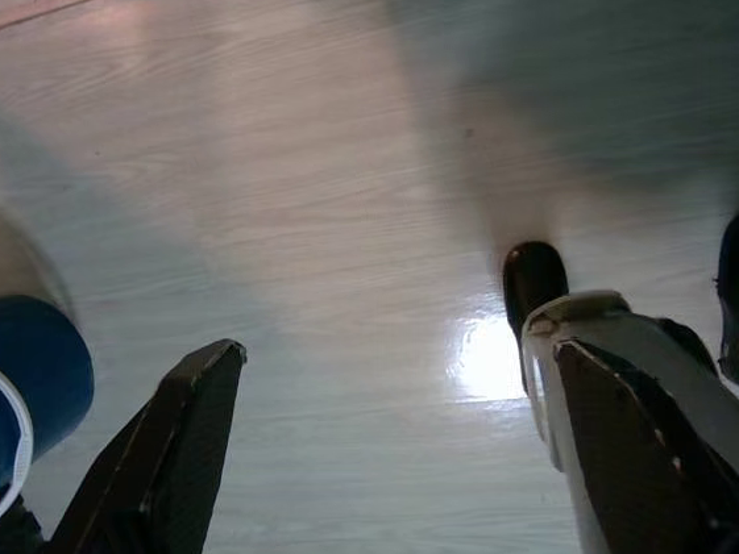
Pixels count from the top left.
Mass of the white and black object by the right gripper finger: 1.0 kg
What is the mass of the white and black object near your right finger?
1.0 kg
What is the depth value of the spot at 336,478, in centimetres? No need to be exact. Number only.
71
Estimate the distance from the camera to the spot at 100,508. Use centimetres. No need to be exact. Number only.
7
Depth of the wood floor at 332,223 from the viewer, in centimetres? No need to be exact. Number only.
61
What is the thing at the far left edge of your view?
It is a blue, rounded object with a white band, only partly in view.
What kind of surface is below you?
A pale, wood-grain surface
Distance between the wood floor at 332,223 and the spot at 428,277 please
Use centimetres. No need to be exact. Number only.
13
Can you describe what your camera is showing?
Your two dark gripper fingers reach over a pale, shiny wood-grain surface, with a white and black object by the right finger and a blue, rounded object with a white band at the left edge.
